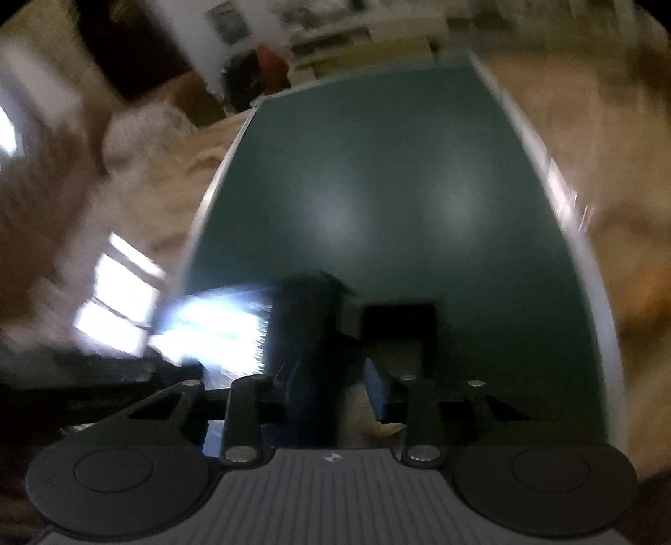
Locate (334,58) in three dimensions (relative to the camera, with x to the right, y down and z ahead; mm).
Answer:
(11, -1370, 1502)

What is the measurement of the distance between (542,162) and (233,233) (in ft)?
1.539

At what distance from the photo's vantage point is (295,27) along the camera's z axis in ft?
4.527

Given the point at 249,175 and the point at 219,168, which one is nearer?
the point at 249,175

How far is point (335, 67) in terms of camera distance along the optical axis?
5.109 feet

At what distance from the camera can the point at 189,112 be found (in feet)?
4.023

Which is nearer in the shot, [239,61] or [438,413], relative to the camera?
[438,413]

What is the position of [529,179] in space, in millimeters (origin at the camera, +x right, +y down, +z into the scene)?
(259, -144, 337)

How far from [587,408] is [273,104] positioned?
32.42 inches

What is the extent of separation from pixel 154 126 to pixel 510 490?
1.555 metres

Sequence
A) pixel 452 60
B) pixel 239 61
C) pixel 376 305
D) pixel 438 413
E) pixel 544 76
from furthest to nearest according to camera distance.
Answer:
pixel 239 61, pixel 452 60, pixel 544 76, pixel 376 305, pixel 438 413

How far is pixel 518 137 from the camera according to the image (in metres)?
0.375

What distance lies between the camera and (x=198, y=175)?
633mm

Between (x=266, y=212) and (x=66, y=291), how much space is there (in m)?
0.912

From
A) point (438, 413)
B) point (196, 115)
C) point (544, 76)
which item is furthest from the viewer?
point (196, 115)

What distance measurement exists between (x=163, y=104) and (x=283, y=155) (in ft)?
3.551

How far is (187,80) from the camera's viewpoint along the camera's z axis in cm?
120.9

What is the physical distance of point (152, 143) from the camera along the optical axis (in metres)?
1.130

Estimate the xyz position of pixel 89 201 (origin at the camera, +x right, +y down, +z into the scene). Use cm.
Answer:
(-120.0, -43.0, 115.9)

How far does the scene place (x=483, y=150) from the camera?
38.5cm

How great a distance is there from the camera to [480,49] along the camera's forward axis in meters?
1.284

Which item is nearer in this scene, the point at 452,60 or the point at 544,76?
the point at 544,76

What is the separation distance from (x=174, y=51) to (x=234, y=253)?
227.5 centimetres
